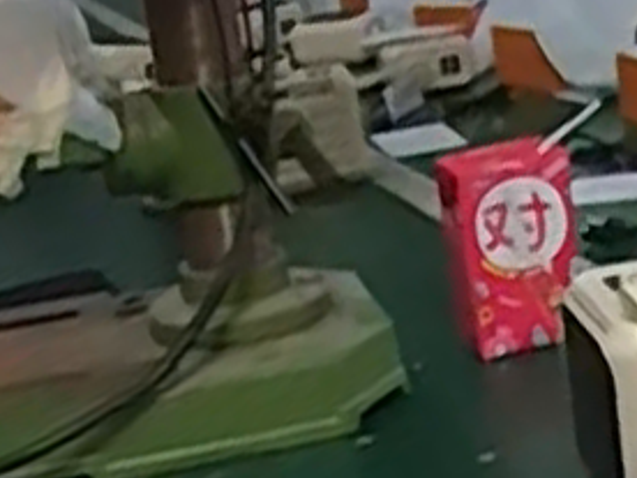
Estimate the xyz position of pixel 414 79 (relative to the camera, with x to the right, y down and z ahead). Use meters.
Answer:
(0.095, -0.159, 1.563)

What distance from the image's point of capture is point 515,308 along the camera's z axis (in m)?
0.851

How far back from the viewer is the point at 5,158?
2.400 feet

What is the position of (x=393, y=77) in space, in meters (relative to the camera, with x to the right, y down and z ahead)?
(0.074, -0.160, 1.555)

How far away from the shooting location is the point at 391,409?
801 millimetres

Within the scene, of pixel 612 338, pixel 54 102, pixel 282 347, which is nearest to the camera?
pixel 612 338

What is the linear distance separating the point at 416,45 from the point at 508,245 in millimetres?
777

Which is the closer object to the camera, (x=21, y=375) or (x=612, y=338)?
(x=612, y=338)

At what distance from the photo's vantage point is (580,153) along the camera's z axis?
122.5cm

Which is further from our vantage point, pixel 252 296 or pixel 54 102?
pixel 252 296

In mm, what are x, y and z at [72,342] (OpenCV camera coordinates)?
(-132, 56, 861)

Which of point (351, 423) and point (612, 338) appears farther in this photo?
point (351, 423)

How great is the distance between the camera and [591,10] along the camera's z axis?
1.597 meters

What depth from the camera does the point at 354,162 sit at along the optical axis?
1268 mm

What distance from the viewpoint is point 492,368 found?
850mm

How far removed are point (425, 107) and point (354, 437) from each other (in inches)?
32.10

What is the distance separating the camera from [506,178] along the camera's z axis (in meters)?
0.829

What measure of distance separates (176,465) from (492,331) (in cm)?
19.2

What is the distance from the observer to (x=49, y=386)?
2.654 ft

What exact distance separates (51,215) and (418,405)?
1.865ft

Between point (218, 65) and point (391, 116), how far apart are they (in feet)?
2.305

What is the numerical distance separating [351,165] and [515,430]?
0.519m

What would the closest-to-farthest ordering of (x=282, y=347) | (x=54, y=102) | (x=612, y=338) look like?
(x=612, y=338)
(x=54, y=102)
(x=282, y=347)
